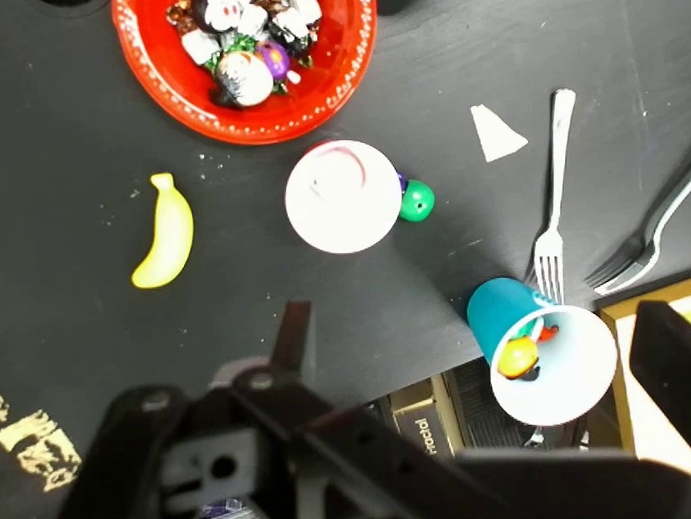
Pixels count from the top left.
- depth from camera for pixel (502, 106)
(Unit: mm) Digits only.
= 495
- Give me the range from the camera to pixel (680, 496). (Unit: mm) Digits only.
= 80
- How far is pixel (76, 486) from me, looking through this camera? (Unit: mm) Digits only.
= 89
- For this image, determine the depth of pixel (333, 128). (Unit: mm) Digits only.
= 483
